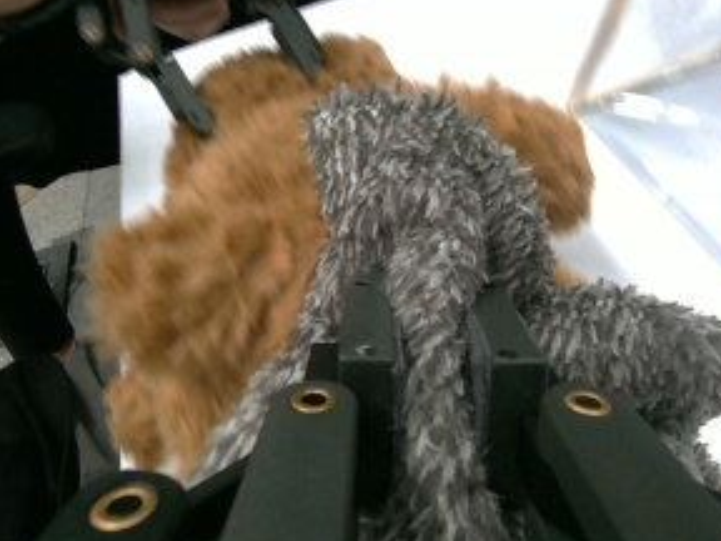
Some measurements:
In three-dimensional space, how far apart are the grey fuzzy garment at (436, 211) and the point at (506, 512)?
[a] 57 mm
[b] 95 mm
[a] 57 mm
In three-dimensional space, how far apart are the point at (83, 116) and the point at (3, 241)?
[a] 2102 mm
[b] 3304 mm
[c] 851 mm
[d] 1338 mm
[c] 851 mm
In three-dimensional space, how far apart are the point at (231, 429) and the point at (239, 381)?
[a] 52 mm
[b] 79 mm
[b] 79 mm
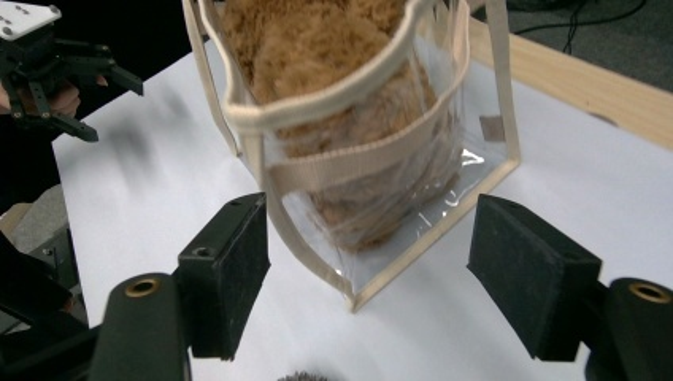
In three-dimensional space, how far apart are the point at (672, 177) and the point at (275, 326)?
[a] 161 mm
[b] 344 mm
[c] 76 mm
[b] 344 mm
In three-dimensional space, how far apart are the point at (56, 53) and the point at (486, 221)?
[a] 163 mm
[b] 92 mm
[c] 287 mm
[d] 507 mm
[d] 507 mm
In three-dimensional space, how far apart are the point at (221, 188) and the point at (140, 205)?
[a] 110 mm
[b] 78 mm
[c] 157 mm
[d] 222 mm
[a] 110 mm
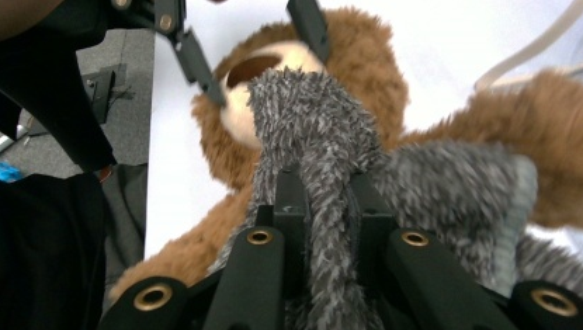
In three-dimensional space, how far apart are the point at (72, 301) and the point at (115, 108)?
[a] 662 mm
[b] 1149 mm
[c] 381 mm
[b] 1149 mm
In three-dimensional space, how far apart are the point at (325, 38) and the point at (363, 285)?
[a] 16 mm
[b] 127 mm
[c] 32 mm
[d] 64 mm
[b] 127 mm
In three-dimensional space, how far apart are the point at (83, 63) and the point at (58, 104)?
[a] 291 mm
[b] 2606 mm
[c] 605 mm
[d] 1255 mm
[d] 1255 mm
